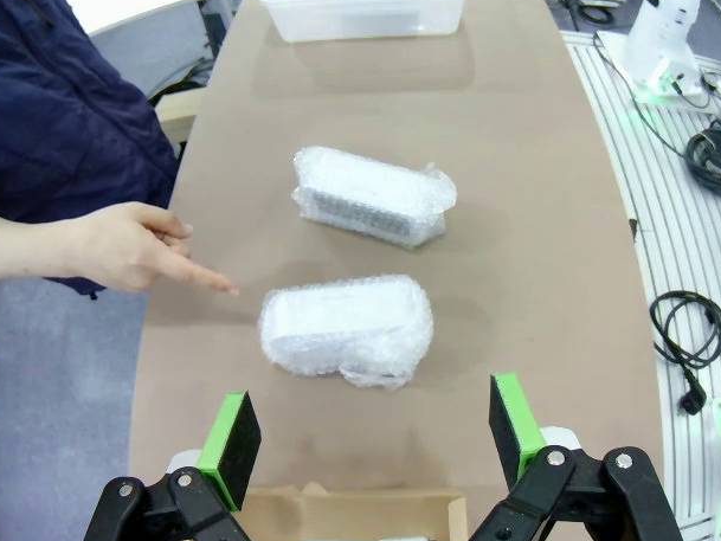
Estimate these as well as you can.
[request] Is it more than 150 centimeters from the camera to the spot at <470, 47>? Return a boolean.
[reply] False
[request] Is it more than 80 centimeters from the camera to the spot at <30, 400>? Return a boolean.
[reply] True
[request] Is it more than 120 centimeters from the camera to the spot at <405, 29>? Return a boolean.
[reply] False
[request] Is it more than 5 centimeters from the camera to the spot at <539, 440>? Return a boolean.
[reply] True
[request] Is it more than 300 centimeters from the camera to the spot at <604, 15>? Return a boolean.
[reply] False
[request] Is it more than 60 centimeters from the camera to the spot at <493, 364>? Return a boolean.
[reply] False
